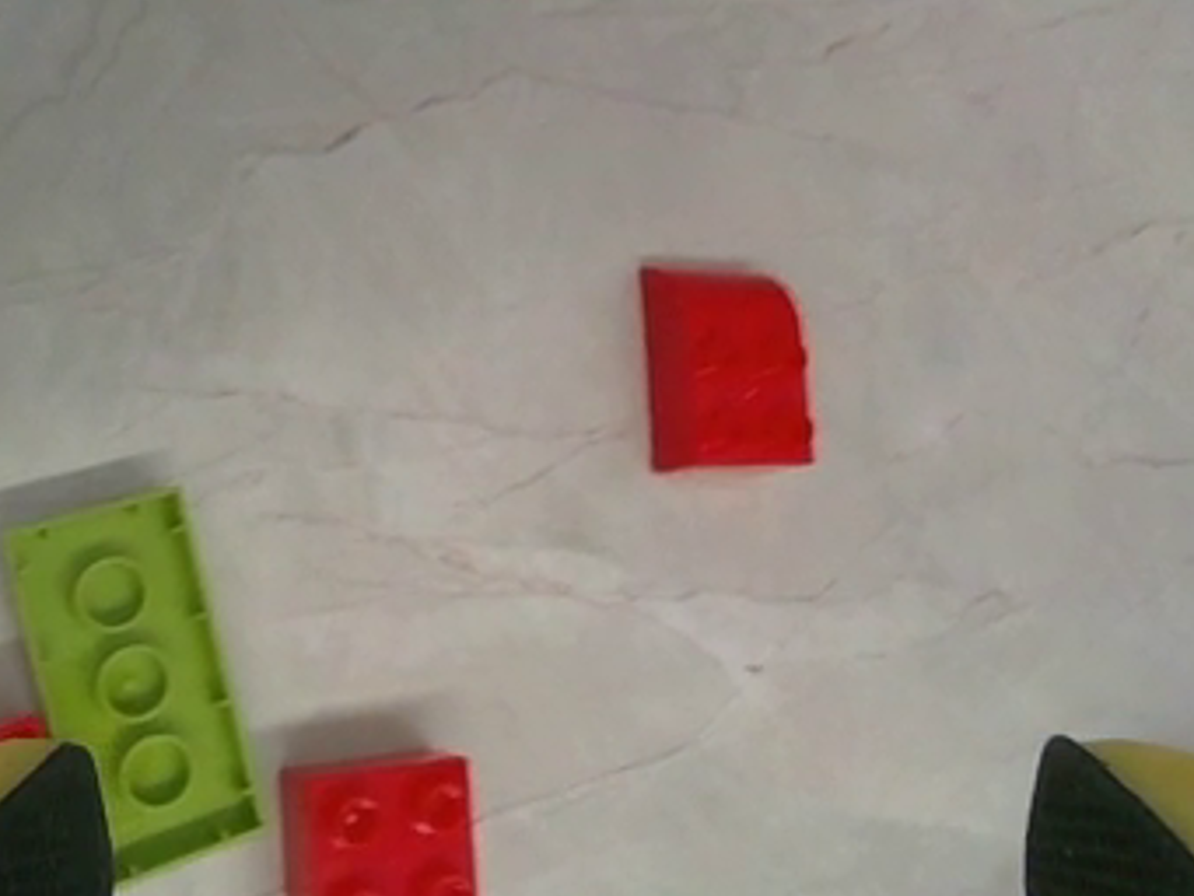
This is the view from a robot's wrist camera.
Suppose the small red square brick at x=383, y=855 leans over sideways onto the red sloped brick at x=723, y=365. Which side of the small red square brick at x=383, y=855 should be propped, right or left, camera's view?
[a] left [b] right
[b] right

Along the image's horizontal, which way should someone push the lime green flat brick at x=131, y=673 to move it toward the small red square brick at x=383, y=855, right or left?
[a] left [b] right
[b] right

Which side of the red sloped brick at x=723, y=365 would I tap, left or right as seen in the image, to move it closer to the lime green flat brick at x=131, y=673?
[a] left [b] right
[b] right

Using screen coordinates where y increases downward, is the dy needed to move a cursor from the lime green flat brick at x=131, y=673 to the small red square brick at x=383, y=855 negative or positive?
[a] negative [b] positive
[b] positive

